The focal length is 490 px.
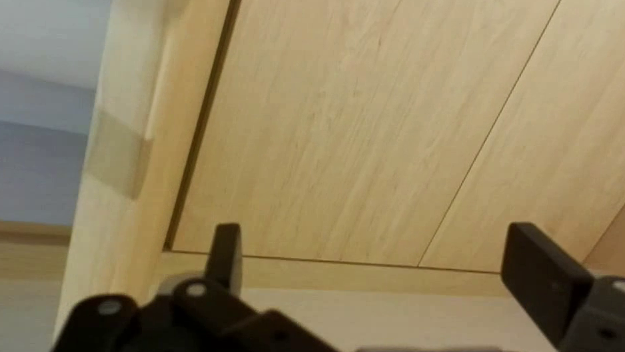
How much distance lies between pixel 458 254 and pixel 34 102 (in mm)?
718

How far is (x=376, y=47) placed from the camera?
1.888ft

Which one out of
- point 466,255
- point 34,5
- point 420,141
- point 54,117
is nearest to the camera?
point 34,5

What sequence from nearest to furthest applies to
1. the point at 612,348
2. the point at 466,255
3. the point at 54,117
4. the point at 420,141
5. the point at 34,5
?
the point at 612,348, the point at 34,5, the point at 420,141, the point at 54,117, the point at 466,255

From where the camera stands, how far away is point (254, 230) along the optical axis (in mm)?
639

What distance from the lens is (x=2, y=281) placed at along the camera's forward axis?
0.530 metres

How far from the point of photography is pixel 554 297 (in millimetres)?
135

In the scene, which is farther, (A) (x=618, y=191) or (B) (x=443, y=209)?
(A) (x=618, y=191)

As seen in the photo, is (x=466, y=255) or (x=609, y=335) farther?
(x=466, y=255)

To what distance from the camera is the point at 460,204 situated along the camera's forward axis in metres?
0.769

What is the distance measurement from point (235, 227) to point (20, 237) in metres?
0.495

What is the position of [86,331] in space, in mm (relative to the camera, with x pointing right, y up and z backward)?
(-46, -31, -95)

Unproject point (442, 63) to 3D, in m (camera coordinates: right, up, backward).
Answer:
(0.161, 0.139, -0.624)

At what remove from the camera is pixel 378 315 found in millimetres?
748

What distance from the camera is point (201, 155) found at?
1.817 feet

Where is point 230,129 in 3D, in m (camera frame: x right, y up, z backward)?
(-0.093, 0.053, -0.552)

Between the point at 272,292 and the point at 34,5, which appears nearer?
the point at 34,5

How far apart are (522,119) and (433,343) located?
355 mm

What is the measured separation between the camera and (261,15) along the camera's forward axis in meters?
0.504

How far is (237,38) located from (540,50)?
418mm

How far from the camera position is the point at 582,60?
0.717 meters

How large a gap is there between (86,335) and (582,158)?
883 mm

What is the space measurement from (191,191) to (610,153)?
0.698 metres
